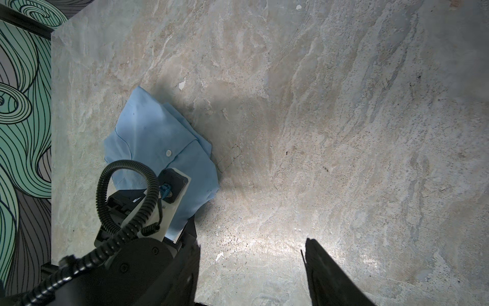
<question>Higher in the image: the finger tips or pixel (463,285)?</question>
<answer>The finger tips are higher in the image.</answer>
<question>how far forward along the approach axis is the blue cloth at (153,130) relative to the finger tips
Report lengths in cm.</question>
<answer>Around 23.8 cm to go.</answer>
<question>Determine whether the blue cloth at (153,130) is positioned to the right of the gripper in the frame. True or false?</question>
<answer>false</answer>
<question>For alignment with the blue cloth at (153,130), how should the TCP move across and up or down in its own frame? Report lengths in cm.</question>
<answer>You'd move 17.5 cm to the left and 2.3 cm down.</answer>
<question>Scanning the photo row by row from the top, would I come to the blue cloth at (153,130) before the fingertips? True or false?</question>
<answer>True.</answer>
